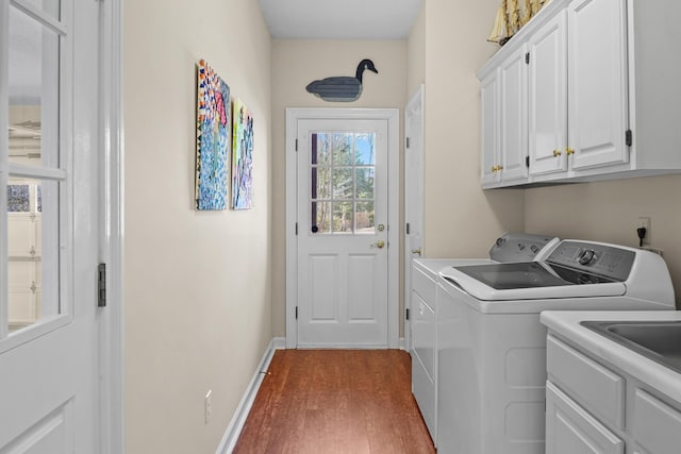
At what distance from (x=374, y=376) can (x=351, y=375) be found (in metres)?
0.16

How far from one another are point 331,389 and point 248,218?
1295mm

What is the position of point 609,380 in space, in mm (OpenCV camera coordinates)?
(664, 378, 1136)

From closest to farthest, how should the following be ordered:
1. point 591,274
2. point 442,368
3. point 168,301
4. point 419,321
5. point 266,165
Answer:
point 168,301 → point 591,274 → point 442,368 → point 419,321 → point 266,165

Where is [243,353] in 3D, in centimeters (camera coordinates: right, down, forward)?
(-59, 76, 277)

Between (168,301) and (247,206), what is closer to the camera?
(168,301)

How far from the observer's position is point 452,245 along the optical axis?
3023 mm

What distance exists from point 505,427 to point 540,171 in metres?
1.18

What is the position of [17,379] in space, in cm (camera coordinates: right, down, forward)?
(-59, 28, 85)

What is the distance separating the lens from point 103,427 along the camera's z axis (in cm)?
114

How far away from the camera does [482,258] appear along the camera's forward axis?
9.86 ft

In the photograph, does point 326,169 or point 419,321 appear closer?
point 419,321

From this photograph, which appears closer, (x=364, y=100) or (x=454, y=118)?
(x=454, y=118)

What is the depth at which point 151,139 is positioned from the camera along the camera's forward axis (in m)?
1.41

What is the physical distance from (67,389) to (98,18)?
87 cm

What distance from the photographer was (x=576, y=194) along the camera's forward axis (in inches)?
94.5

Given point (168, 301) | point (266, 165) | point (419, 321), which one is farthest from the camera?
point (266, 165)

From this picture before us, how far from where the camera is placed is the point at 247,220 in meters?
2.93

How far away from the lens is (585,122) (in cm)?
179

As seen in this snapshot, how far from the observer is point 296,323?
4.04 m

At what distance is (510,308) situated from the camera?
165 cm

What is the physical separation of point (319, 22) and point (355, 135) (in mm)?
951

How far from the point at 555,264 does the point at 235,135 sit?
5.71 ft
